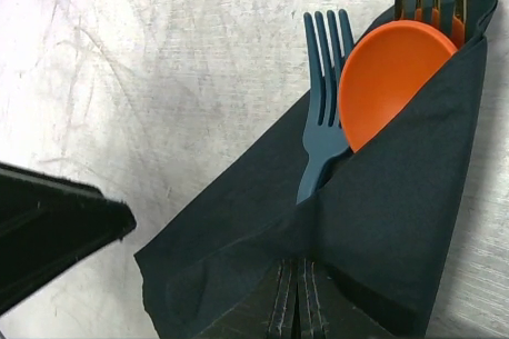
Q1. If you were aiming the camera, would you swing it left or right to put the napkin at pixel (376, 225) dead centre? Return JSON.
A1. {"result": "right"}

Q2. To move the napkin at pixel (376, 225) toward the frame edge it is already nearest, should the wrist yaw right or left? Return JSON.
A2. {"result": "left"}

